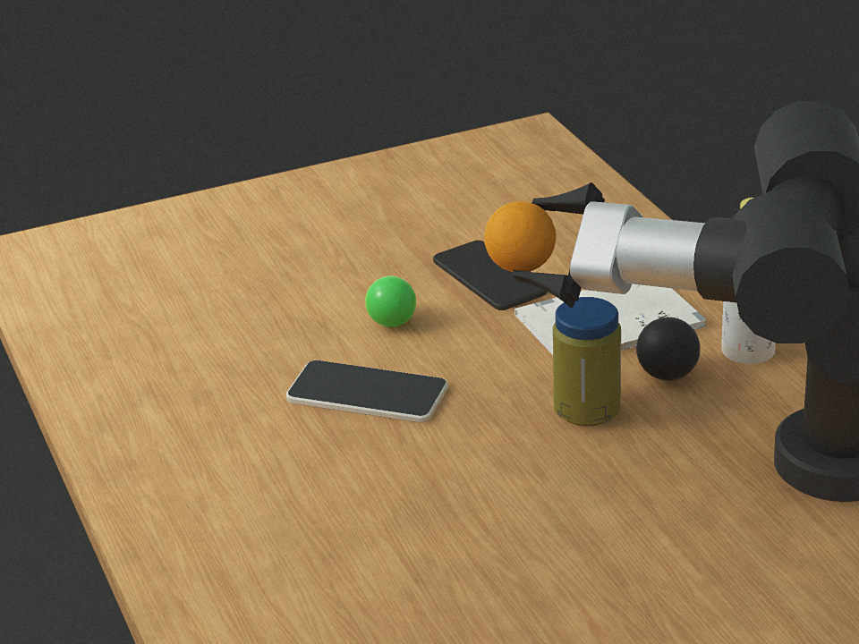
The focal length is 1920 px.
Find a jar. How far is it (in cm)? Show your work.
Position in the image: (587, 361)
Edges: (553, 361), (620, 361)
Span in pixels = 620 - 553 = 67 px
Actual span ≈ 6.7 cm
Depth = focal length · actual span / span in pixels = 1920 · 6.7 / 67 = 192.0 cm
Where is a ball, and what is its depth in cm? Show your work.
Position in the image: (390, 301)
Edges: (390, 275), (390, 326)
Span in pixels = 326 - 275 = 51 px
Actual span ≈ 5.6 cm
Depth = focal length · actual span / span in pixels = 1920 · 5.6 / 51 = 210.8 cm
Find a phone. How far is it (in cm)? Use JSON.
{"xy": [486, 276], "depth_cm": 220.3}
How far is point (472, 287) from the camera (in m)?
2.186
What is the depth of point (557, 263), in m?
2.238
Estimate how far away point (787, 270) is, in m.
1.577
